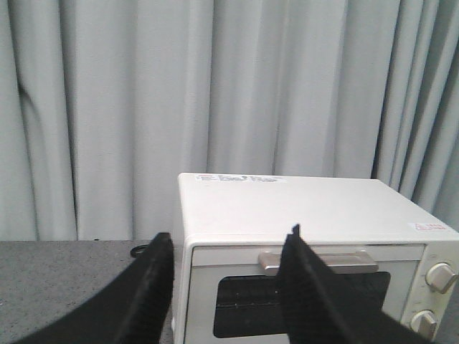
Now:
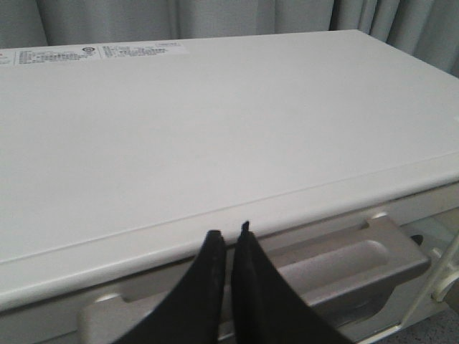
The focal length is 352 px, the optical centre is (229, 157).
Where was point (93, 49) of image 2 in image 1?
[246, 177]
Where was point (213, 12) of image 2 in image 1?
[297, 161]
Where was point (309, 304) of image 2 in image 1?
[329, 265]
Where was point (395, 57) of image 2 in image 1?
[393, 196]
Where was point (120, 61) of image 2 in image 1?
[258, 183]
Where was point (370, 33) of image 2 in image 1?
[402, 182]
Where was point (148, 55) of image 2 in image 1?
[269, 181]
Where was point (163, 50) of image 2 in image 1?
[275, 180]
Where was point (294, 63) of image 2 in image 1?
[338, 192]
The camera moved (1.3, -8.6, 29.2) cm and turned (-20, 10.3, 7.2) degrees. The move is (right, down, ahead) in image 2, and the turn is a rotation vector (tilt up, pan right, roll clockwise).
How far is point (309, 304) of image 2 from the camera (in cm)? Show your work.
Same point in image 1: (329, 265)
Lens distortion: small
Without the rotation = (329, 265) rotated by (20, -10.3, -7.2) degrees = (265, 129)
Shift in y = 129 − 304 = -175 px
Pixels from centre = 129 − 157 = -28 px
Depth = (focal length × move down − pixels from centre × move ahead) / shift = (352 × (-8.6) − (-28) × 29.2) / (-175) = (-3027.2 − (-817.6)) / (-175) = -2209.6 / (-175) = 12.6 cm
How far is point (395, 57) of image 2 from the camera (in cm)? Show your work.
Same point in image 1: (393, 196)
Lens distortion: small
Without the rotation = (393, 196) rotated by (20, -10.3, -7.2) degrees = (320, 56)
Shift in x = 320 − 395 = -75 px
Pixels from centre = 320 − 229 = 91 px
Depth = (focal length × move right − pixels from centre × move ahead) / shift = (352 × 1.3 − 91 × 29.2) / (-75) = (457.6 − 2657.2) / (-75) = -2199.6 / (-75) = 29.3 cm
